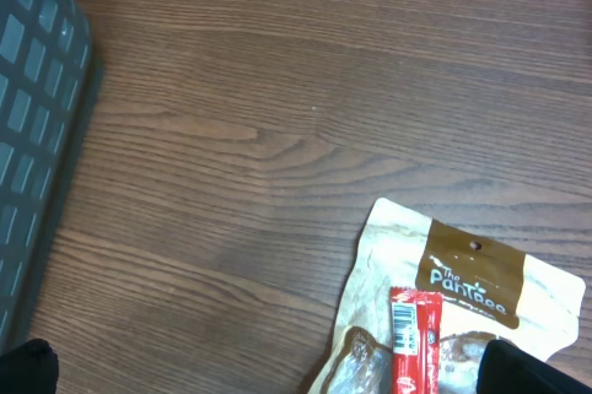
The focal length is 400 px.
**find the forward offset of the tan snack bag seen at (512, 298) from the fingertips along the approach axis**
Estimated 15.0 centimetres.

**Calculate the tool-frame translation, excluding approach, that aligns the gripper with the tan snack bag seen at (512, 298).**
It's 17.1 centimetres right and 9.4 centimetres down.

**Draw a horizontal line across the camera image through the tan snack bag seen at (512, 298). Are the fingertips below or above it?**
The fingertips appear below the tan snack bag seen at (512, 298) in the camera image.

